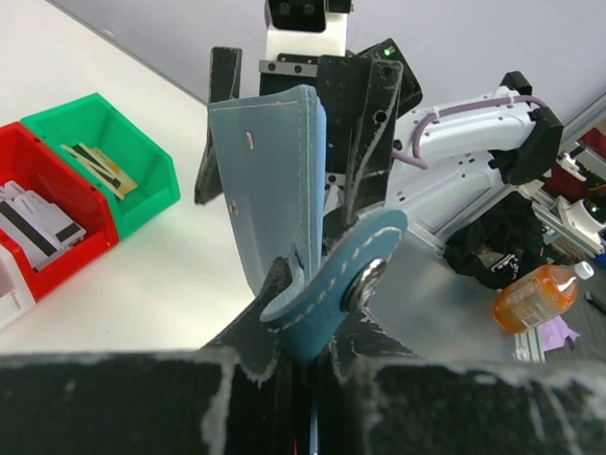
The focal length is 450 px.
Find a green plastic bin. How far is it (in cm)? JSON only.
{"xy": [86, 120], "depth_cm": 62.2}
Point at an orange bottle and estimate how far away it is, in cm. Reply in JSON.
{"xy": [538, 297], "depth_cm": 86.6}
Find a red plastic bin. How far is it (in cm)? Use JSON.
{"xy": [0, 156], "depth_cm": 53.2}
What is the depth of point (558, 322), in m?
2.737
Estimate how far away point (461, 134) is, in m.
0.489
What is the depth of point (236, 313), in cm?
62.3
